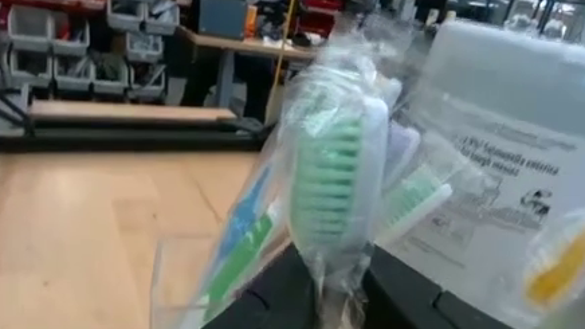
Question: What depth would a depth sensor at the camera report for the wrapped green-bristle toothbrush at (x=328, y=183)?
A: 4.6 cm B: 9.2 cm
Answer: B

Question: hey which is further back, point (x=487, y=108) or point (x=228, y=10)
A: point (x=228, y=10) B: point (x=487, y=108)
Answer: A

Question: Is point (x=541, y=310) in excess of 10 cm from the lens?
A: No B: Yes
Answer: B

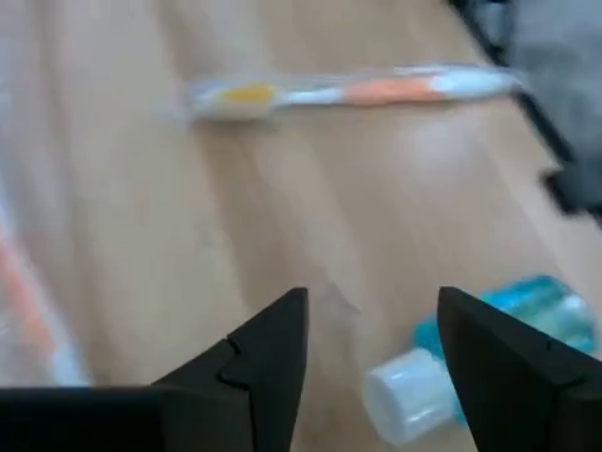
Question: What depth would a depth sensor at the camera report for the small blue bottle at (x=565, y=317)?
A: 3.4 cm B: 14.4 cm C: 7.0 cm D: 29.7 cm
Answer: B

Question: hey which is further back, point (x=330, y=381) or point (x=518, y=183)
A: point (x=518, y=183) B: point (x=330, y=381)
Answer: A

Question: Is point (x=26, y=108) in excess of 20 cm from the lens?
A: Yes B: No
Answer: B

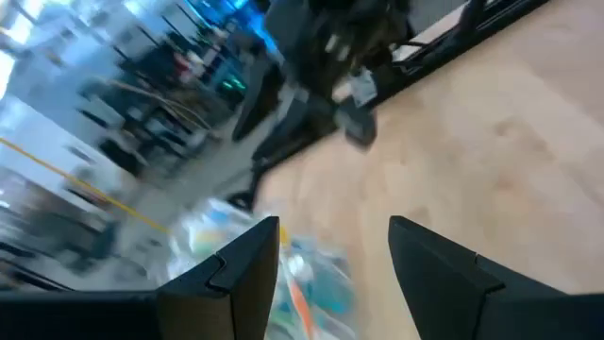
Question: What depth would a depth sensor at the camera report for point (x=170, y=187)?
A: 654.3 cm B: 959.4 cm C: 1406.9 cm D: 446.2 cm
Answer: D

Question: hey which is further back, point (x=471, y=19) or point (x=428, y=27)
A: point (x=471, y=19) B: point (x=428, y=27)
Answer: B

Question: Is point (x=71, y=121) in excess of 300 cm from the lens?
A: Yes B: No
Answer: A

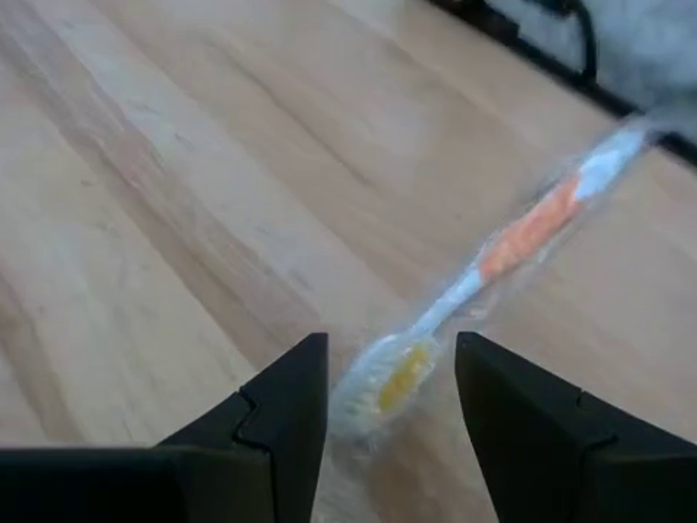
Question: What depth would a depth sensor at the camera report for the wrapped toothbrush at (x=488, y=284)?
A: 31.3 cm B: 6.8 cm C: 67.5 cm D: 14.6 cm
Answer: D

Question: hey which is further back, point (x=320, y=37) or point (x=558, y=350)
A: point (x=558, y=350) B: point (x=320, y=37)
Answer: B

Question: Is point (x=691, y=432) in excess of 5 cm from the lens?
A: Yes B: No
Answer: A

